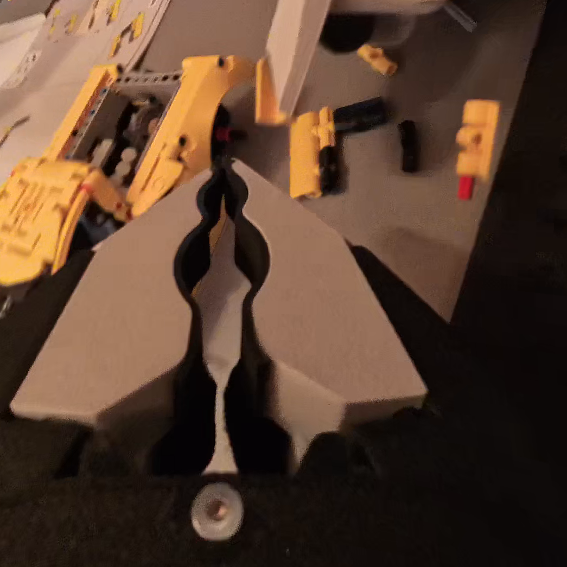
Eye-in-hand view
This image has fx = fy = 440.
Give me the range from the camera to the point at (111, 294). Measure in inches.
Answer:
3.2 in
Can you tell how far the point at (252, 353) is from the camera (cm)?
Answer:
8.1 cm
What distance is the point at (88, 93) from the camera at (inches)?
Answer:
9.3 in
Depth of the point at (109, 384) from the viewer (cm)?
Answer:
6.8 cm
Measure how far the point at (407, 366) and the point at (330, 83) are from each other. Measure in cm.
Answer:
19.3 cm
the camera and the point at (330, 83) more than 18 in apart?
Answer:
No
